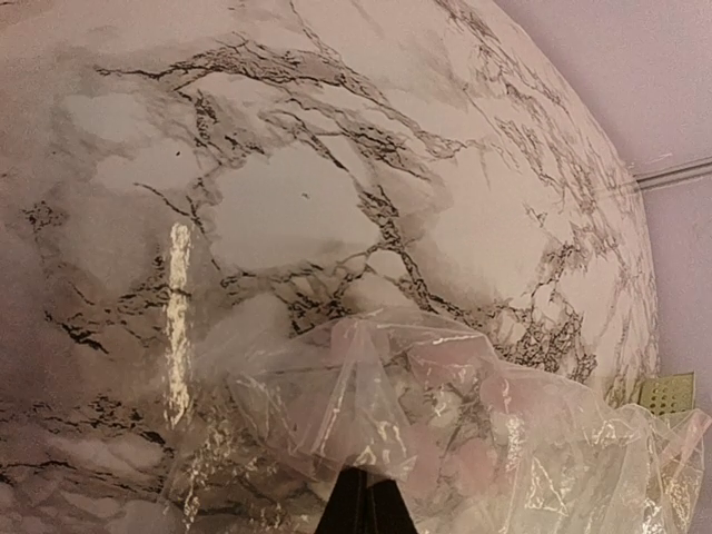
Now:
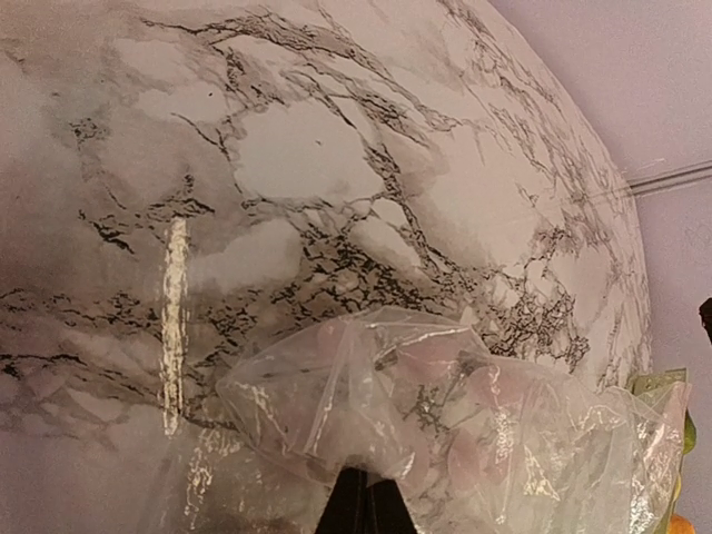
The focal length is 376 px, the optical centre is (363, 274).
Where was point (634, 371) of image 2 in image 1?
[641, 374]
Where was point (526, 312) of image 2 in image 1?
[533, 342]
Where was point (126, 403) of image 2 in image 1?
[120, 500]
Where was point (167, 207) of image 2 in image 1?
[138, 297]
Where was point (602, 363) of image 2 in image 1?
[609, 375]
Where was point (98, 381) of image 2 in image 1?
[90, 482]
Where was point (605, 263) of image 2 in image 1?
[614, 270]
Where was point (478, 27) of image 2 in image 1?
[482, 29]
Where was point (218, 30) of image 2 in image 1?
[185, 70]
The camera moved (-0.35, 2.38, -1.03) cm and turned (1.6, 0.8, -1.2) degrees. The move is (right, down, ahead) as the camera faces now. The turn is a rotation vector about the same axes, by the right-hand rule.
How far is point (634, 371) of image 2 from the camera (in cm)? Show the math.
In image 1: (641, 374)
Lens distortion: too large to triangulate
Depth by eye ≈ 44.5 cm
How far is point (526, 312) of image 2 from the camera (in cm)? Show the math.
In image 1: (533, 342)
Lens distortion: too large to triangulate
Depth by eye ≈ 20.4 cm
